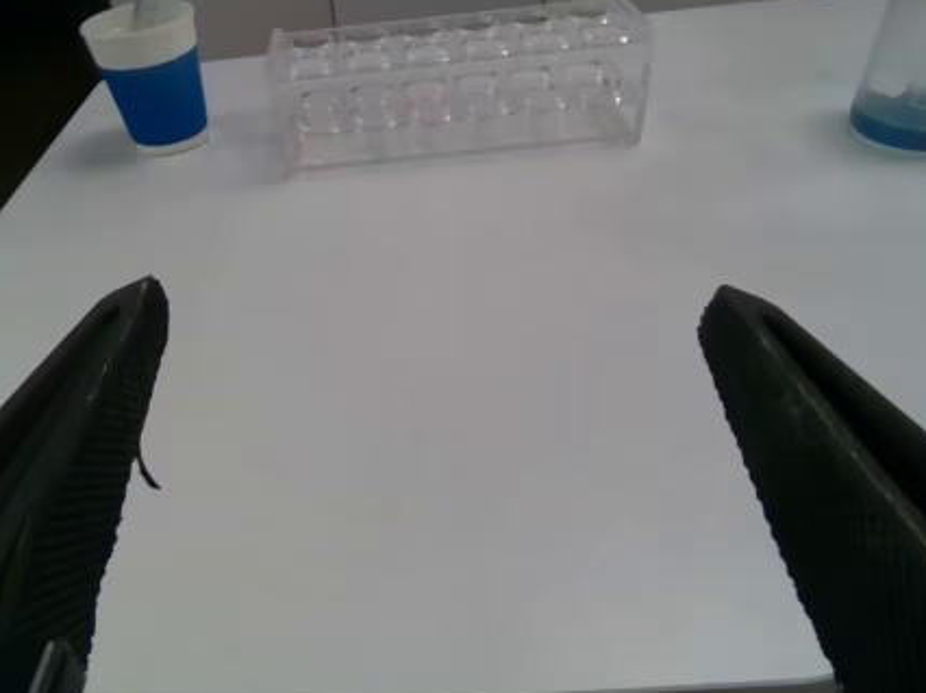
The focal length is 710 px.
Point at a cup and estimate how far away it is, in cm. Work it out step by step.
Pixel: (146, 59)
Endpoints: (138, 32), (155, 152)
Apparent size = sqrt((155 - 138)^2 + (152 - 32)^2) = 121 px
True size: about 8.5 cm
Distance = focal length * true size / apparent size = 710 * 8.5 / 121 = 49.9 cm
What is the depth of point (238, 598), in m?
0.247
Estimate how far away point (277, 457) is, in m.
0.294
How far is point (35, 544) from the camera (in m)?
0.076
